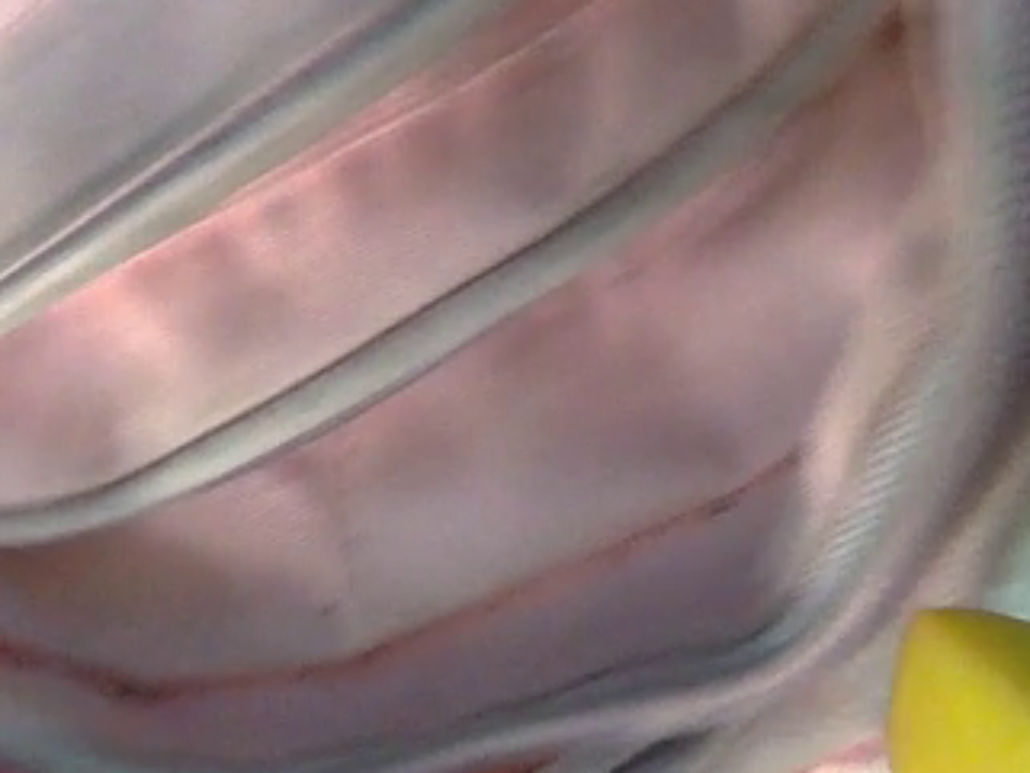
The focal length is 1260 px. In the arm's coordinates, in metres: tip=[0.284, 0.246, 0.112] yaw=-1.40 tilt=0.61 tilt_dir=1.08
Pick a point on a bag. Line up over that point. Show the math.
Bag: pixel (373, 88)
Going straight down, the gripper lands at: (696, 444)
Offset right in the picture ≈ -0.033 m
Offset up in the picture ≈ 0.043 m
Picture right, in the arm's axes = (cos(yaw), sin(yaw)) = (cos(-1.40), sin(-1.40)) = (0.170, -0.985)
Picture up, in the arm's axes = (-sin(yaw), cos(yaw)) = (0.985, 0.170)
Move = offset right × picture right + offset up × picture up = -0.033 × (0.170, -0.985) + 0.043 × (0.985, 0.170) = (0.037, 0.040) m
Goal = tip + move = (0.284, 0.246) + (0.037, 0.040) = (0.321, 0.286) m
Distance to move = √(0.037² + 0.040²) = 0.054 m
Lined up to begin with (within 0.02 m)? 0.054 ≥ 0.02, so no
